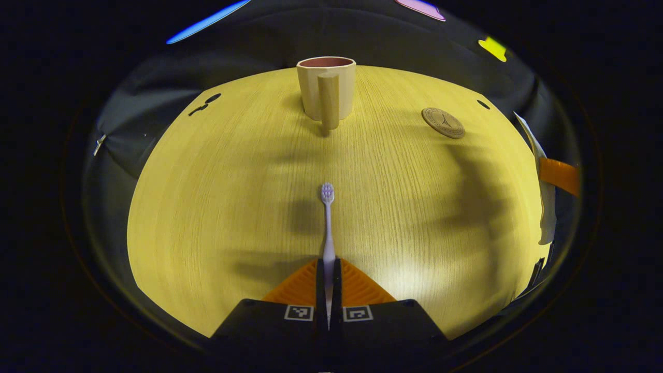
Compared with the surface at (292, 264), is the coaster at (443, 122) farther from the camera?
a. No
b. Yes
b
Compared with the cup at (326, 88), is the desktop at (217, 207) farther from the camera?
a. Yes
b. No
a
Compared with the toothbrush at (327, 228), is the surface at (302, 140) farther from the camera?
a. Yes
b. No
a
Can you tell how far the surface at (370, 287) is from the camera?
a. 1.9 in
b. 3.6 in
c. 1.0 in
b
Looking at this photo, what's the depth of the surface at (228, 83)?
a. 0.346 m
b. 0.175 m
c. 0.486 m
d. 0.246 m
a
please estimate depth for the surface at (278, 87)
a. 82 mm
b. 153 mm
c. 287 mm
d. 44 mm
c
